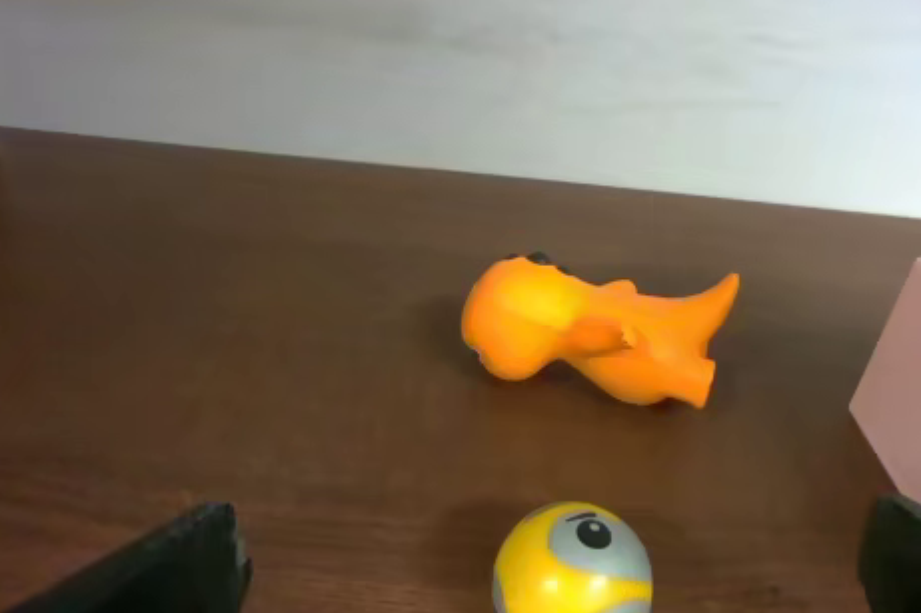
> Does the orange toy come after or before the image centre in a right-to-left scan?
before
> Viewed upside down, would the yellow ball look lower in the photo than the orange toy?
no
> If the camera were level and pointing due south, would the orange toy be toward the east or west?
west
